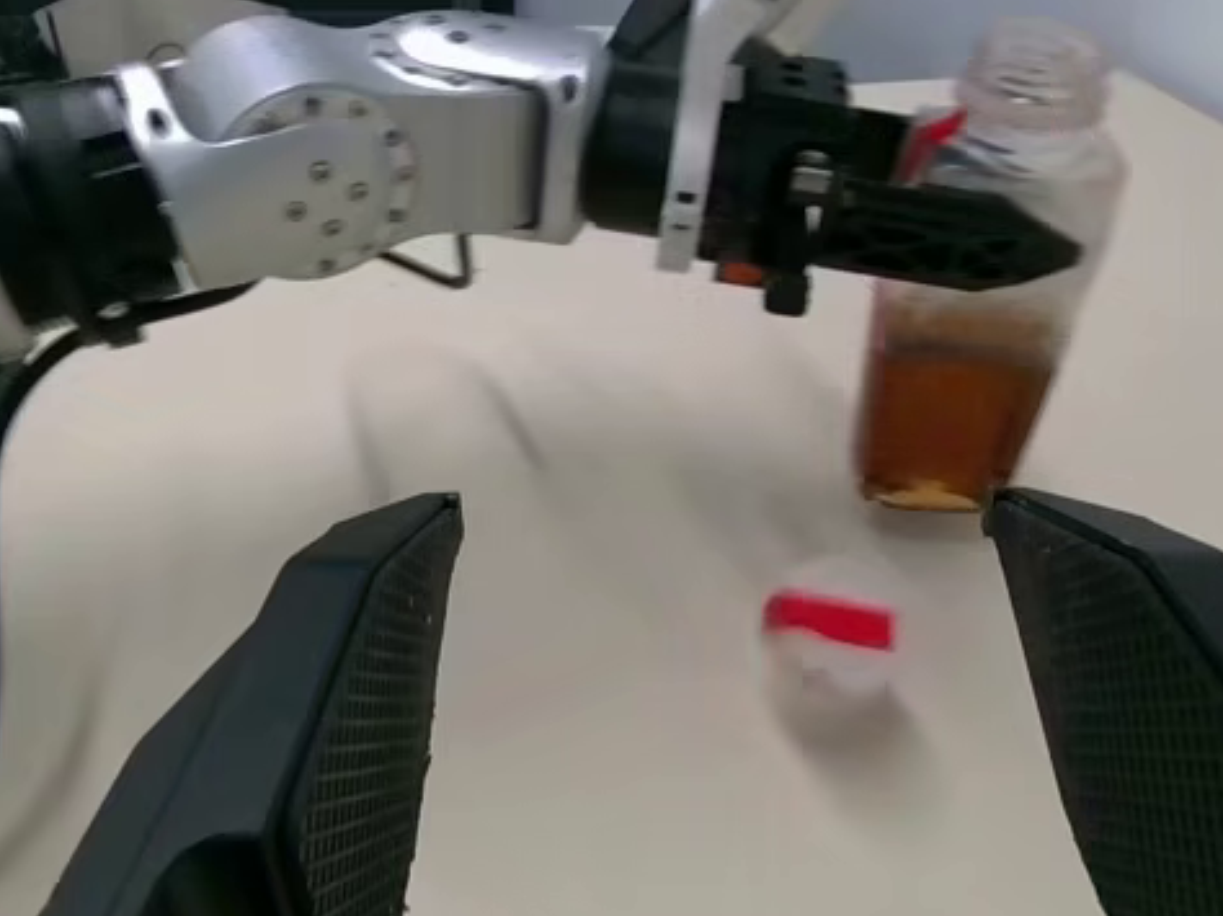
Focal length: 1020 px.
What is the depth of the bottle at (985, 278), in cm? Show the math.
Physical size ~ 16.6 cm
Opposite edges: (893, 505), (1085, 37)
Size in the image = sqrt((1085 - 893)**2 + (505 - 37)**2) = 506 px
Distance from the camera = focal length * physical size / size in the image = 1020 * 16.6 / 506 = 33.5 cm
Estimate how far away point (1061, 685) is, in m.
0.088
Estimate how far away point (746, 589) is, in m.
0.338
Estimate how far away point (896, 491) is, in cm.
37.0
